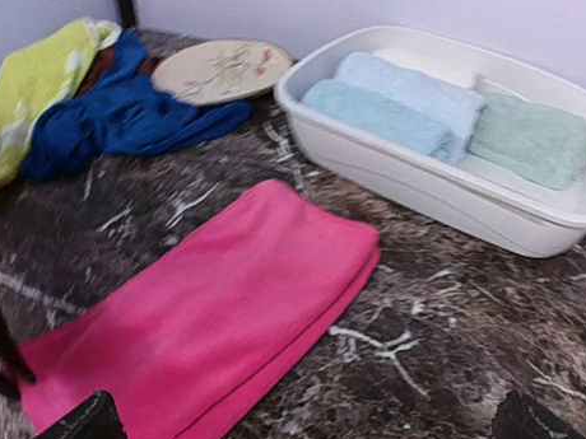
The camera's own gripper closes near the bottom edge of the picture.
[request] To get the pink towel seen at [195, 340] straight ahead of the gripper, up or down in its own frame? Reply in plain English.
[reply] In the end effector's frame, the vertical direction toward the pink towel seen at [195, 340] is down.
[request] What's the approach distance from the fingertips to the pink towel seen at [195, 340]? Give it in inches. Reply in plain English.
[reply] Along where the gripper points, the separation between its tips and the pink towel is 6.4 in.
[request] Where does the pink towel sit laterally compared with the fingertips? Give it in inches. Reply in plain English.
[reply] The horizontal offset in the image from the tool tip to the pink towel is 3.2 in left.
